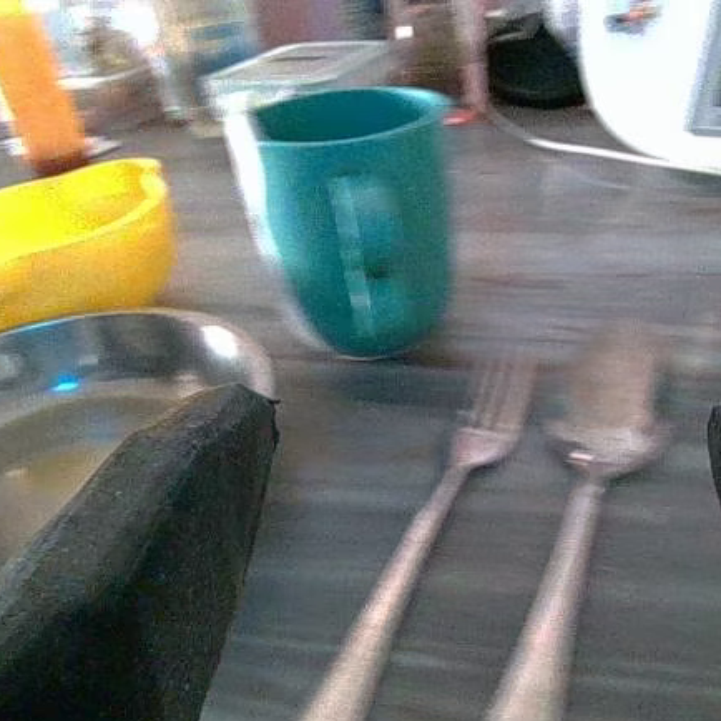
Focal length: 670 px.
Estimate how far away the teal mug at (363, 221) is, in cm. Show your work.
True size ≈ 6.8 cm
Edges: (257, 223), (448, 221)
Size in pixels = √((448 − 257)² + (223 − 221)²) = 191 px
Depth = focal length × true size / size in pixels = 670 × 6.8 / 191 = 23.9 cm
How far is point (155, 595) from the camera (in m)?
0.064
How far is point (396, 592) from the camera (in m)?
0.177
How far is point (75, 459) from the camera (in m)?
0.234
